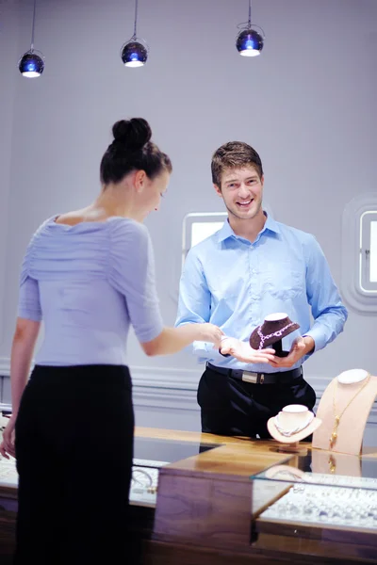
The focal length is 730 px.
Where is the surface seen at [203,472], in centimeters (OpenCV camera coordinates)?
(4, 49, 188)

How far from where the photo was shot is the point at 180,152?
5.25m

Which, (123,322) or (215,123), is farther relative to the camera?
(215,123)

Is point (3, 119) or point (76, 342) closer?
point (76, 342)

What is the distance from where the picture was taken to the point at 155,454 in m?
2.13

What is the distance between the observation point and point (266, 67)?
16.6 ft

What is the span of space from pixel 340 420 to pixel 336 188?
2528 millimetres

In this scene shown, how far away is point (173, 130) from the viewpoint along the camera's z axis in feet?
17.3

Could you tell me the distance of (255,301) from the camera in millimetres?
3178

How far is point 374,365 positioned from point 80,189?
2.50 metres

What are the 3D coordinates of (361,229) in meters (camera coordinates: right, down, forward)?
(1.13, -0.35, 4.75)

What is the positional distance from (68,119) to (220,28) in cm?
132

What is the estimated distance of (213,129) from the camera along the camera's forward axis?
5.18m

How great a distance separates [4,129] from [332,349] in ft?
9.95

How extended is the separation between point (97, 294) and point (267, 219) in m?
1.73

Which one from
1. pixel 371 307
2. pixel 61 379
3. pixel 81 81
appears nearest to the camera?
pixel 61 379

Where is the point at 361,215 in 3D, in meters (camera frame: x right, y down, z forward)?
(1.13, -0.44, 4.75)

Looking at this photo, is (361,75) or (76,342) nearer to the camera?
(76,342)

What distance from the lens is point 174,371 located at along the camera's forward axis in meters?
5.07

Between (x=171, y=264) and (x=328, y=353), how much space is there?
1.28 meters

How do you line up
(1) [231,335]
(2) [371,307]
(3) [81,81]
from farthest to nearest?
(3) [81,81] → (2) [371,307] → (1) [231,335]

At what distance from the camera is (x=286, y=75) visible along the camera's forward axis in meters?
5.01

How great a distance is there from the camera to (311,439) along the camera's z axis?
2758 mm
